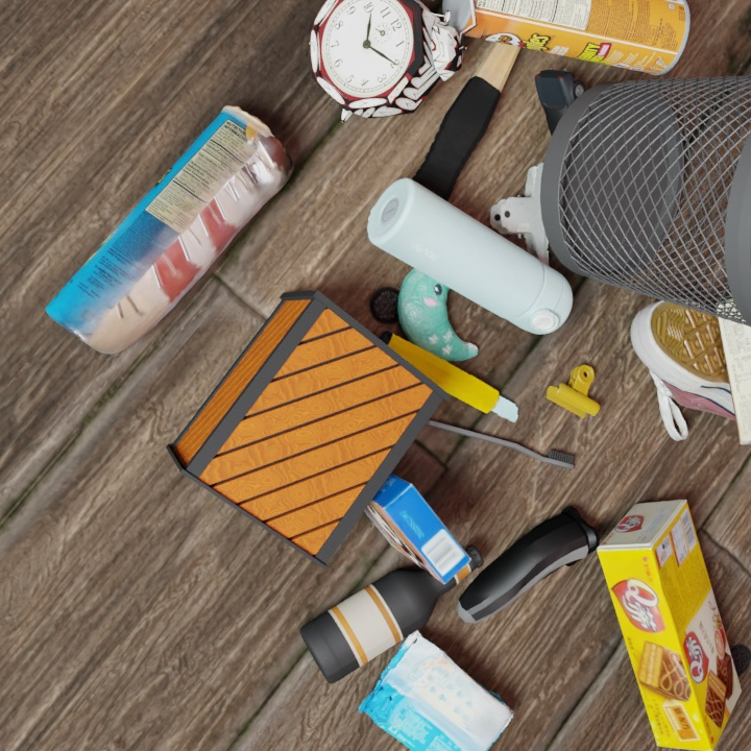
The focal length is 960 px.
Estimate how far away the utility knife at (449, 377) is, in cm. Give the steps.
Edge pixels: (381, 338), (517, 411)
True size parallel to the image plane: about 14.7 cm
Size in the image = sqrt((517 - 381)^2 + (411 - 338)^2) = 154 px
Distance from the camera = focal length * true size / size in the image = 960 * 14.7 / 154 = 91.6 cm
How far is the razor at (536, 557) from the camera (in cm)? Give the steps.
Edge pixels: (457, 612), (594, 529)
True size parallel to the image plane: about 15.9 cm
Size in the image = sqrt((594 - 457)^2 + (612 - 529)^2) = 160 px
Distance from the camera = focal length * true size / size in the image = 960 * 15.9 / 160 = 95.4 cm
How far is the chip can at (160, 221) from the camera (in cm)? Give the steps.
Edge pixels: (270, 128), (80, 340)
True size parallel to the image plane: about 23.7 cm
Size in the image = sqrt((270 - 80)^2 + (340 - 128)^2) = 285 px
Distance from the camera = focal length * true size / size in the image = 960 * 23.7 / 285 = 79.8 cm
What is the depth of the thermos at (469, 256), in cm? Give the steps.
Edge pixels: (376, 201), (565, 321)
True size parallel to the image plane: about 20.5 cm
Size in the image = sqrt((565 - 376)^2 + (321 - 201)^2) = 224 px
Distance from the camera = focal length * true size / size in the image = 960 * 20.5 / 224 = 87.9 cm
